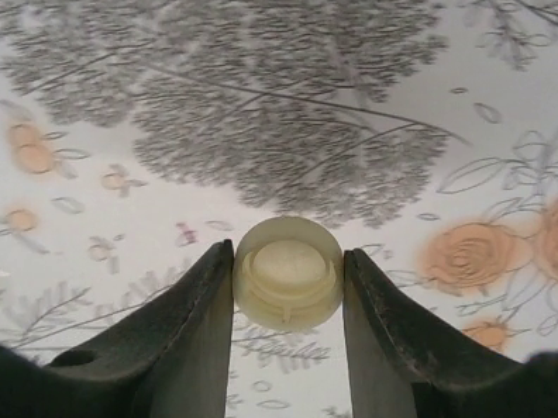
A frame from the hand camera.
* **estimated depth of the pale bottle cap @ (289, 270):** 0.142 m
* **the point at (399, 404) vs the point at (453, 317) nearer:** the point at (399, 404)
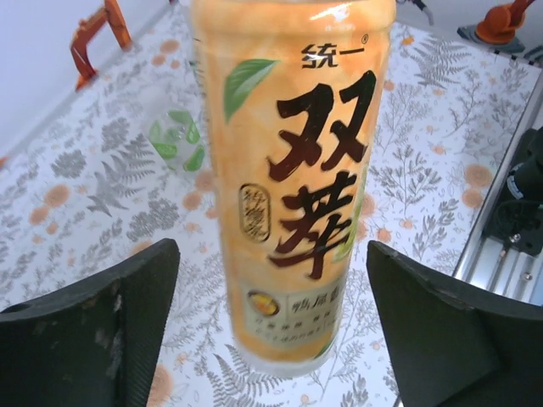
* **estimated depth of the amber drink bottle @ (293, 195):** 0.111 m
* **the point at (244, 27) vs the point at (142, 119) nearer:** the point at (244, 27)
